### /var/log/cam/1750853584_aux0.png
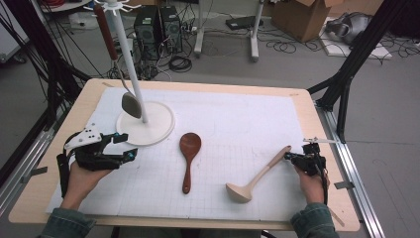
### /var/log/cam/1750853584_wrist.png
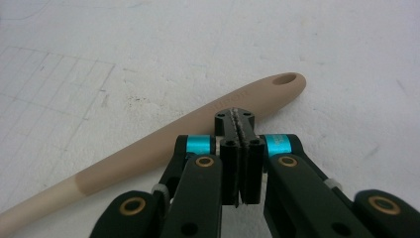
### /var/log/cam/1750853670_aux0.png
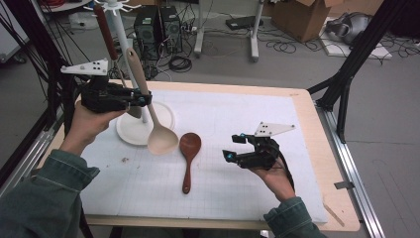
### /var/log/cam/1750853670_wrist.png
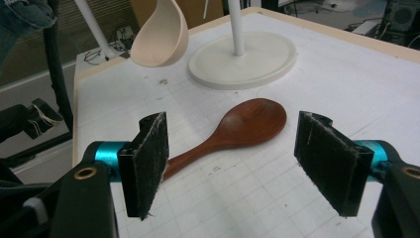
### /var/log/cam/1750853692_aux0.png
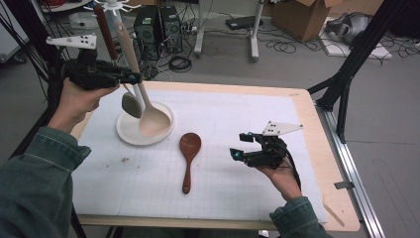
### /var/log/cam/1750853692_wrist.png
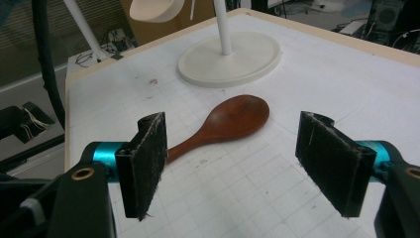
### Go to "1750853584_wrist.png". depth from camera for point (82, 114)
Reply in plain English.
Close to 15.4 cm.

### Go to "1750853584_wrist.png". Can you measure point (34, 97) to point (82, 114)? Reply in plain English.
Around 5.5 cm, point to point.

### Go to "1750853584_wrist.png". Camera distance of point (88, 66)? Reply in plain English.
Close to 17.4 cm.

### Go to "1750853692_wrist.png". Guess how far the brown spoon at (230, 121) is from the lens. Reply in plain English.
The depth is 29.2 cm.

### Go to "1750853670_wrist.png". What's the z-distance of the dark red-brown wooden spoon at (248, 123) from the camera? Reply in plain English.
Approximately 28.2 cm.

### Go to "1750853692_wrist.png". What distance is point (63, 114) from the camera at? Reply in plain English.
Close to 42.2 cm.

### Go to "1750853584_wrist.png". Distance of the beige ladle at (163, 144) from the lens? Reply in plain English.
Looks like 9.9 cm.

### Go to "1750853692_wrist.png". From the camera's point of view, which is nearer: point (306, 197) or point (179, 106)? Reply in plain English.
That would be point (306, 197).

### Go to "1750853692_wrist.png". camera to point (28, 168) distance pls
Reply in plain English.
Roughly 126.5 cm.

